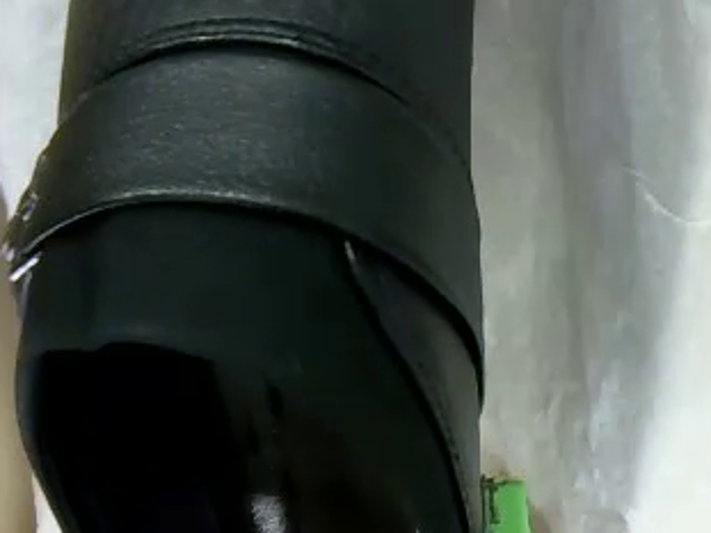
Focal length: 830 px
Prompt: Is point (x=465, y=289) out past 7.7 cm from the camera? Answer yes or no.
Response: Yes.

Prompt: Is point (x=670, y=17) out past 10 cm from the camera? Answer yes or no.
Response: Yes.

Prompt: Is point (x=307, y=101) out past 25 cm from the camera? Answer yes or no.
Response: No.

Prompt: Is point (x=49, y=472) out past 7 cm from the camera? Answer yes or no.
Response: Yes.

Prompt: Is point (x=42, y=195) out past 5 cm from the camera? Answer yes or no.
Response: Yes.

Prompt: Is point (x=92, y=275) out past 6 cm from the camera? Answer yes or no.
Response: Yes.

